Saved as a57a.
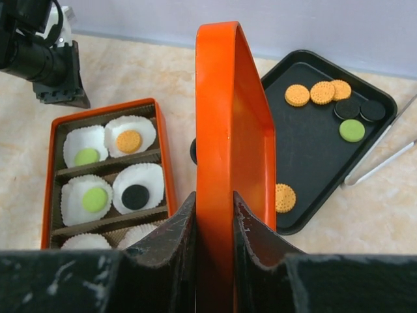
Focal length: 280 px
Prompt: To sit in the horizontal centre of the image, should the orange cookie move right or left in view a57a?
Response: left

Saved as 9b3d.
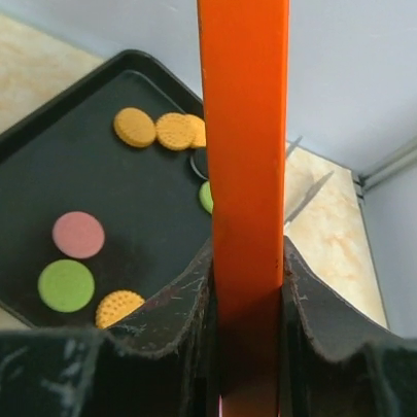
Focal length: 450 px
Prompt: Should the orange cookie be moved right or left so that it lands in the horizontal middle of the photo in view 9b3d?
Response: right

